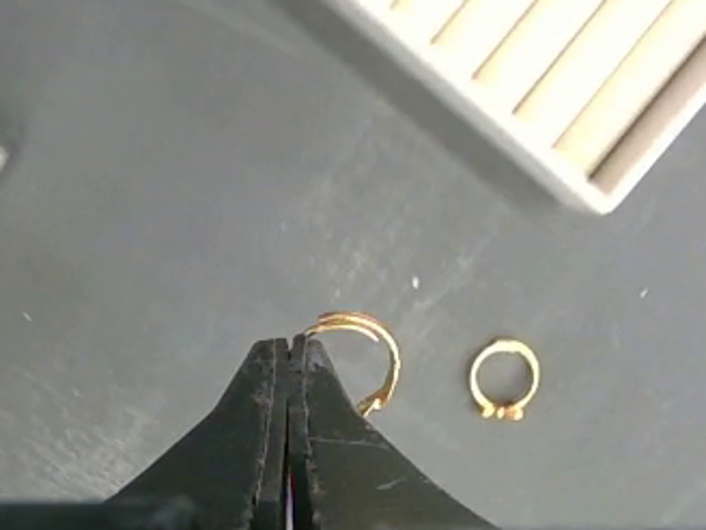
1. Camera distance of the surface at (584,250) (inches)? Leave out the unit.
10.5
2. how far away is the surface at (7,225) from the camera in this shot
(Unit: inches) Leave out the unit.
9.5
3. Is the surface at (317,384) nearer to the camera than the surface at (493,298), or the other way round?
surface at (317,384)
